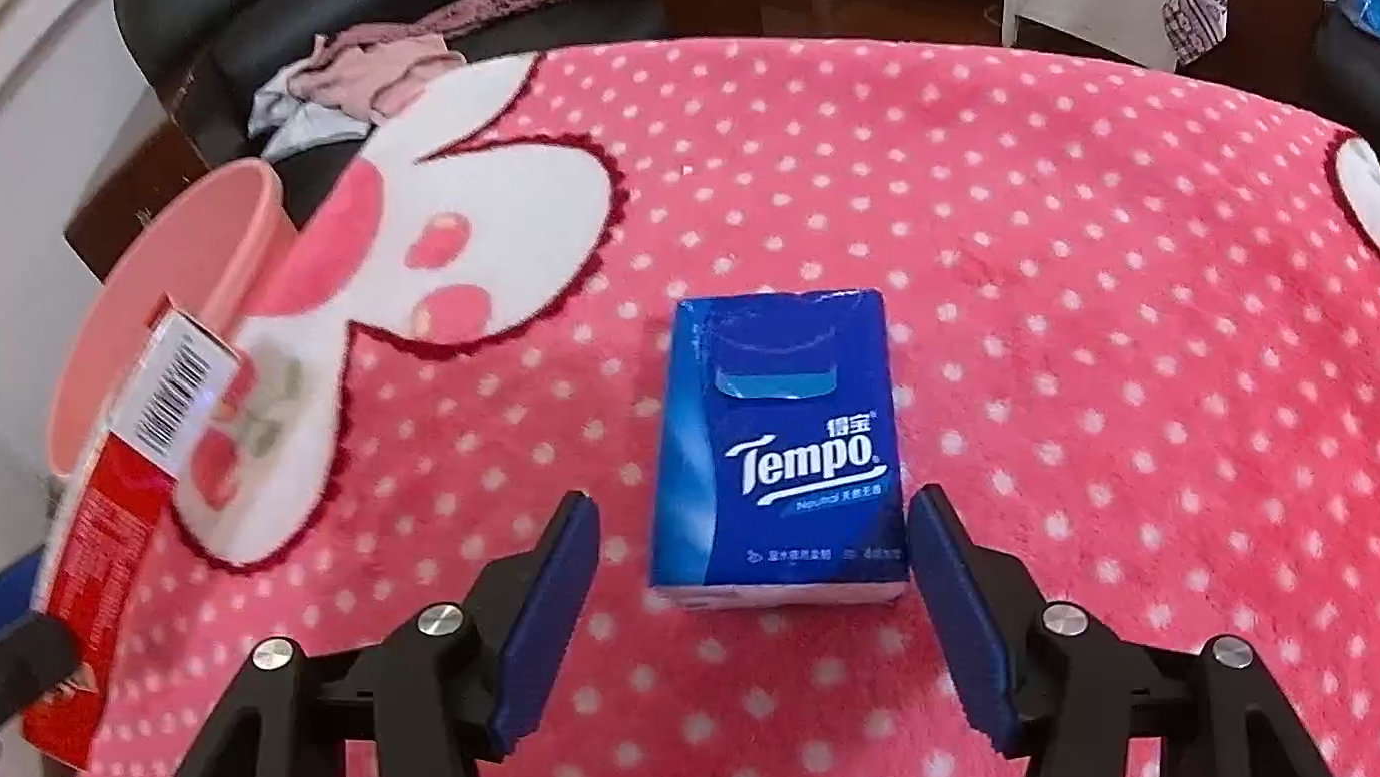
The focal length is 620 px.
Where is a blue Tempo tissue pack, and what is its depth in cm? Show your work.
Pixel: (780, 458)
Opposite edges: (660, 454), (895, 444)
Apparent size = √((895 - 660)² + (454 - 444)²) = 235 px
Real size ≈ 5.1 cm
Distance from the camera = focal length · real size / apparent size = 620 · 5.1 / 235 = 13.5 cm
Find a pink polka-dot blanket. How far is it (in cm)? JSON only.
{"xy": [1175, 362], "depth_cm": 15.4}
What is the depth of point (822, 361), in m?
0.141
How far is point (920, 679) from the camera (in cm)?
12.1
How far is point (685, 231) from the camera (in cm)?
21.0
